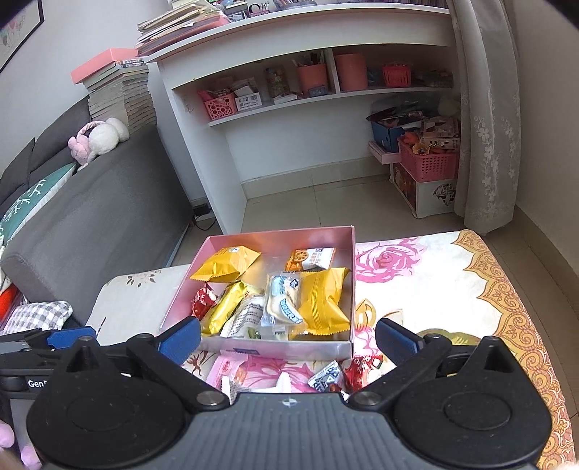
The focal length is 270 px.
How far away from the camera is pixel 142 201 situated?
806mm

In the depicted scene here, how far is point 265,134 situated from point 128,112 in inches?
22.83

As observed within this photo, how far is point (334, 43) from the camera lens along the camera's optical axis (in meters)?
0.517

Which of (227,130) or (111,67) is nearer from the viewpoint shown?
(111,67)

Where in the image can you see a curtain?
(485, 127)

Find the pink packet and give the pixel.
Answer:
(226,369)

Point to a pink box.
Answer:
[350, 252]

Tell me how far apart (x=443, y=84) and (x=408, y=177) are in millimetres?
412

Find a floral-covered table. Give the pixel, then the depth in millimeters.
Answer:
(452, 289), 316 millimeters

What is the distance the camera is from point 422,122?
0.756 meters

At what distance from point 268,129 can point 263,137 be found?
1.75 inches

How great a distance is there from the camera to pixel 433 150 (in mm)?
723

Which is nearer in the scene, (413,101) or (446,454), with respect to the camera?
(446,454)

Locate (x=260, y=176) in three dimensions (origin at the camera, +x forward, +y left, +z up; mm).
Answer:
(1215, 142, 371)

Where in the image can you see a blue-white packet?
[326, 376]

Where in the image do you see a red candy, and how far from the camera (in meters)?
(360, 367), 0.241 meters

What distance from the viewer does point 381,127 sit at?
933 mm

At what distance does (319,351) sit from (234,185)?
95.0 centimetres

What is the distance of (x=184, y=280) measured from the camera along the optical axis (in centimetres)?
38.3

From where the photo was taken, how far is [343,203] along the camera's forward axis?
1.094 m

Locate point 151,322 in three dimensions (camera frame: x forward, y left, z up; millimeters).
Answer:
(391, 231, -110)

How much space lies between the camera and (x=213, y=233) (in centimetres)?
112.3
